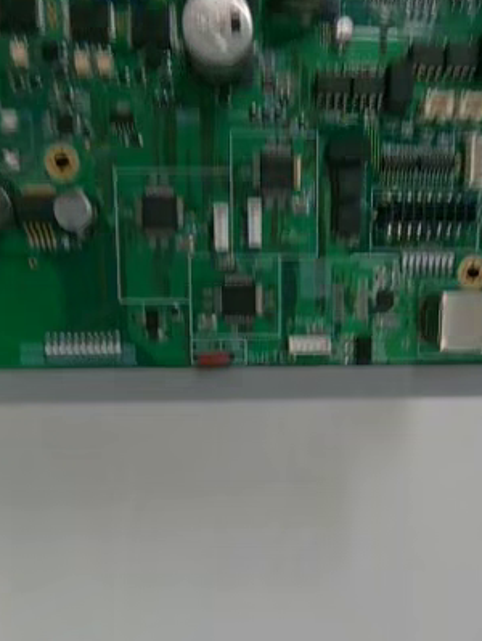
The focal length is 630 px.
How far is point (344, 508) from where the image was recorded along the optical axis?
0.875ft

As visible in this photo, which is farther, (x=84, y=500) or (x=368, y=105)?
(x=84, y=500)

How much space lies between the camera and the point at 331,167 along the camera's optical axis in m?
0.18

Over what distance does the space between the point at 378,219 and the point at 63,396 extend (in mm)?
112

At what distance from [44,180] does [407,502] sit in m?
0.19

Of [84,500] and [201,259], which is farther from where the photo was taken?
[84,500]

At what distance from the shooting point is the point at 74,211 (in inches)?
7.08

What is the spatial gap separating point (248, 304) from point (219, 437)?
88mm

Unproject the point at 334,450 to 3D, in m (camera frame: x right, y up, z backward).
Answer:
(0.040, -0.055, -0.263)

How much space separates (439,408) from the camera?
0.26 metres

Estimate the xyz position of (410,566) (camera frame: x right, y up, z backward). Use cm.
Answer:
(7.6, -11.1, -27.1)

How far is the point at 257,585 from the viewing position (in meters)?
0.27

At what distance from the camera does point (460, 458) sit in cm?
26.6

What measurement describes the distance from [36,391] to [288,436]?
106mm

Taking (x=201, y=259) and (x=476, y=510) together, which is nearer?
(x=201, y=259)

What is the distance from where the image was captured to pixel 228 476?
0.26m

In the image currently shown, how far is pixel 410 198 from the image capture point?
18.9 centimetres

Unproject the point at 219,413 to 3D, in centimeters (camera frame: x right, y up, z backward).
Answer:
(-0.9, -3.8, -25.8)

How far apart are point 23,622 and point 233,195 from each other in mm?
213

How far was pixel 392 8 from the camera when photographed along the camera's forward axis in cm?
17.9

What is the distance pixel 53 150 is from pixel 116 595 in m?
0.19
